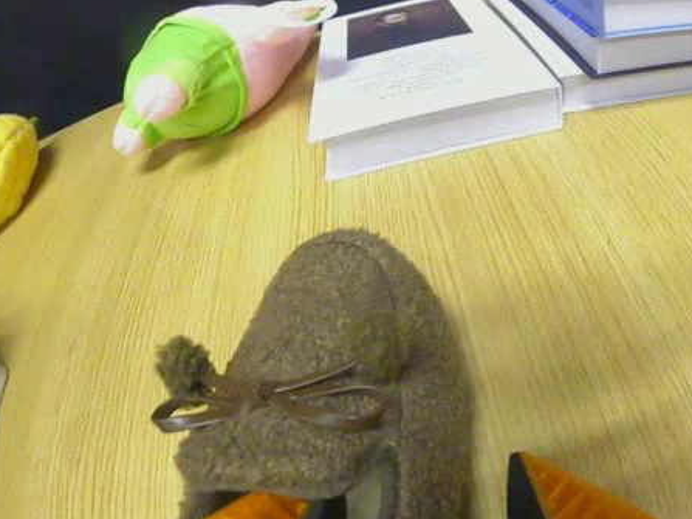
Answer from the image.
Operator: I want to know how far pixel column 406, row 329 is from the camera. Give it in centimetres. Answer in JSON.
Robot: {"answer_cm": 17.8}
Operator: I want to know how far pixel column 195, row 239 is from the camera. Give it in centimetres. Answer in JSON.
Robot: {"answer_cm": 34.3}
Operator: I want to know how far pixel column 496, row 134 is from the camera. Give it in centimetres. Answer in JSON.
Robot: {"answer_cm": 30.6}
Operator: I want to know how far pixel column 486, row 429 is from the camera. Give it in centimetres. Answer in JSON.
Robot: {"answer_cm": 19.0}
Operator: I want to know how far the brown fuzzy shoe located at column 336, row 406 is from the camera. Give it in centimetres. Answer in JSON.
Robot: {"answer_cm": 15.0}
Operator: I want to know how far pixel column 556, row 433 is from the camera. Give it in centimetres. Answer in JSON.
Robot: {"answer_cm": 17.8}
